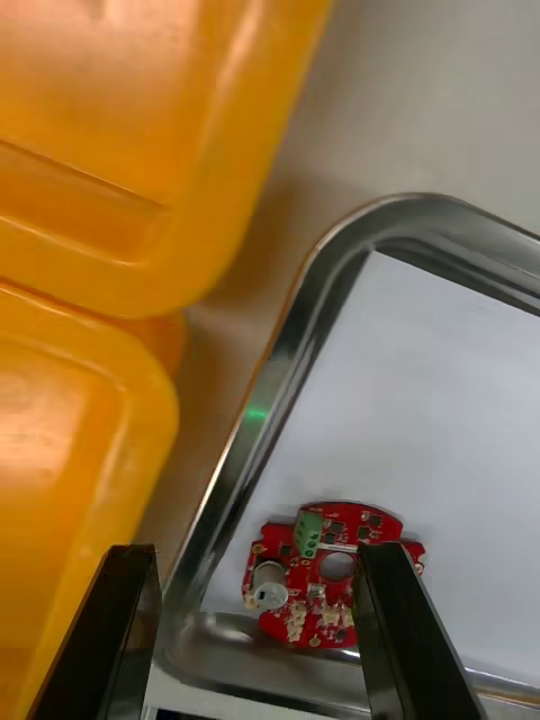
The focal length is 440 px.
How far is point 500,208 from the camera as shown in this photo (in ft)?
0.55

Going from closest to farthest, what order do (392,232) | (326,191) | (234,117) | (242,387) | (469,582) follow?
1. (234,117)
2. (392,232)
3. (326,191)
4. (242,387)
5. (469,582)

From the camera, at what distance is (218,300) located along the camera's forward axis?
178 mm

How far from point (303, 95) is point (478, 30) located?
6.1cm

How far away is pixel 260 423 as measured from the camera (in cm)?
16.6

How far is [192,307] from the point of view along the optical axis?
0.587 feet

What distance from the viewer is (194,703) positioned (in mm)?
271

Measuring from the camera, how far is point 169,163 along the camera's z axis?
15.6 centimetres

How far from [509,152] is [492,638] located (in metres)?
0.27

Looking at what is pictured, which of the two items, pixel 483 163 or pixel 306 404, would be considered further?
pixel 306 404

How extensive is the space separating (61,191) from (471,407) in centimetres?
18.5

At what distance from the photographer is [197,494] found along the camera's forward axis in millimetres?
215

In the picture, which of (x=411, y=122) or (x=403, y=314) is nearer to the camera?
(x=411, y=122)

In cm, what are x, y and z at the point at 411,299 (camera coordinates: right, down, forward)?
(6.1, -2.0, 17.8)

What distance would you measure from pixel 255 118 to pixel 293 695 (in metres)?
0.27

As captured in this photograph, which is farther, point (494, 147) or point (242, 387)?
point (242, 387)

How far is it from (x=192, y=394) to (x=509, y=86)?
0.17 meters

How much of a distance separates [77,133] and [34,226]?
69 mm

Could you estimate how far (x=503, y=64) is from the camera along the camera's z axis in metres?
0.15

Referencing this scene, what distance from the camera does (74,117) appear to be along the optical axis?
0.15 meters

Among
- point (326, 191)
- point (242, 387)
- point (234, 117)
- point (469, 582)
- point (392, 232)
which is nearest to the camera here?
point (234, 117)

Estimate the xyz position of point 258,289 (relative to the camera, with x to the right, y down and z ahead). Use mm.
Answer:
(0, -24, 177)

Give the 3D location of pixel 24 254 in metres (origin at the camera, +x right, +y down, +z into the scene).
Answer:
(-0.055, -0.022, 0.103)
